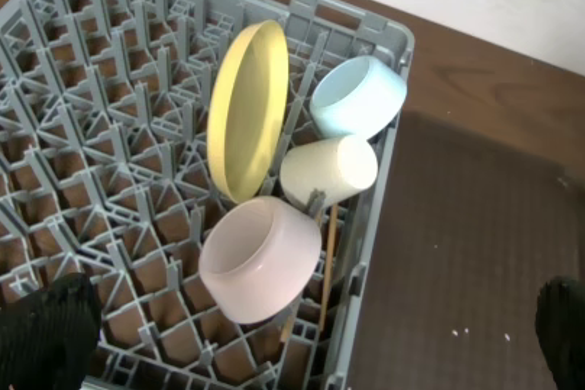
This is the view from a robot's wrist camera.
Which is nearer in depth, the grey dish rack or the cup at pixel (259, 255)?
the cup
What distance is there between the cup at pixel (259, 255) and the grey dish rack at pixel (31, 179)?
28.4 cm
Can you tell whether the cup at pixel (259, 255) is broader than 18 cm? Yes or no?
no
